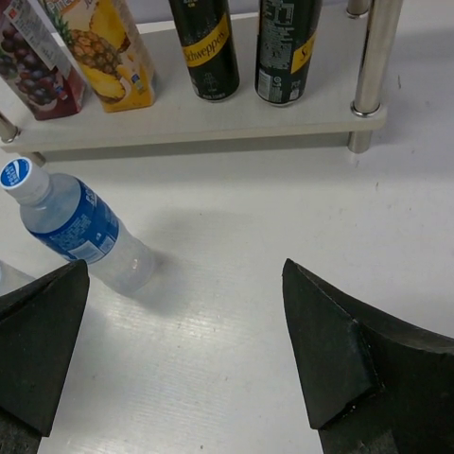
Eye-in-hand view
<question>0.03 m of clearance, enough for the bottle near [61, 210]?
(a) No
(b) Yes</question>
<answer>a</answer>
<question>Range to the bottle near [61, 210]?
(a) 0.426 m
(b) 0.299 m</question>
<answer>b</answer>
